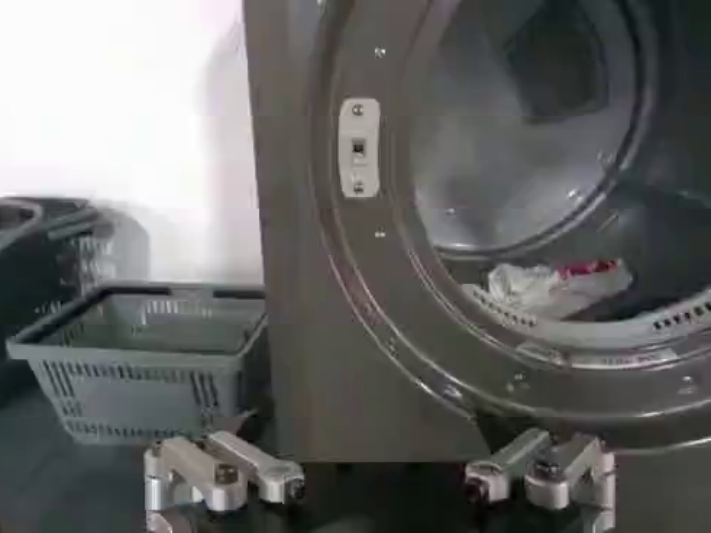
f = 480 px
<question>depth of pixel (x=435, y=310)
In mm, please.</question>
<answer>About 43 mm.</answer>
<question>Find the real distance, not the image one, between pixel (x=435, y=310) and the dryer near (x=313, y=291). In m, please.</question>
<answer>About 0.011 m.</answer>
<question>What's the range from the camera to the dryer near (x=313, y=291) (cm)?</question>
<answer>About 4.2 cm.</answer>
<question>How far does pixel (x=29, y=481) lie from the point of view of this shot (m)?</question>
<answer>About 0.074 m.</answer>
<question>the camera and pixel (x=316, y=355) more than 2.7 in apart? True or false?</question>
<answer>False.</answer>
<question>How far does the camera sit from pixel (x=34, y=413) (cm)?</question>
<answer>About 9.0 cm.</answer>
